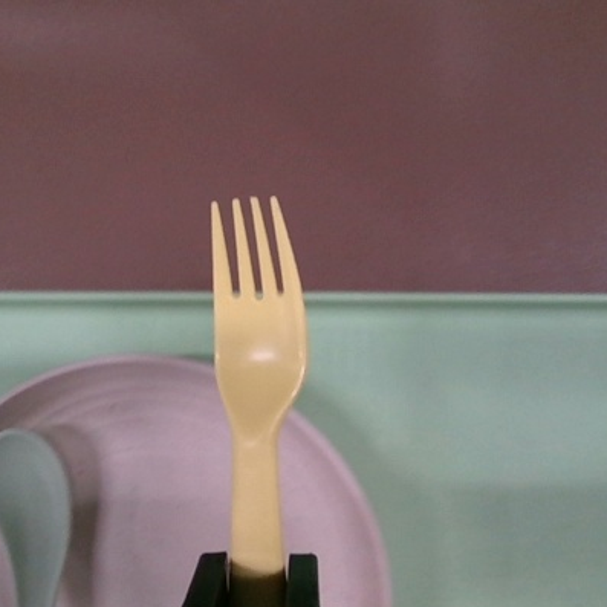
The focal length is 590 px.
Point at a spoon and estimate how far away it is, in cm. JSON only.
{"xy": [23, 474], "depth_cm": 24.3}
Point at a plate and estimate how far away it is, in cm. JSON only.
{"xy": [135, 424], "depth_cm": 25.4}
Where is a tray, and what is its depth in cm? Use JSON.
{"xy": [563, 457], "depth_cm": 24.8}
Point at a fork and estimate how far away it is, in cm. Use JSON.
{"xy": [260, 321], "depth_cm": 16.3}
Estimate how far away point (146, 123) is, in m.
0.257
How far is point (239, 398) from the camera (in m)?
0.158
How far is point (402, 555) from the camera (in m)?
0.253
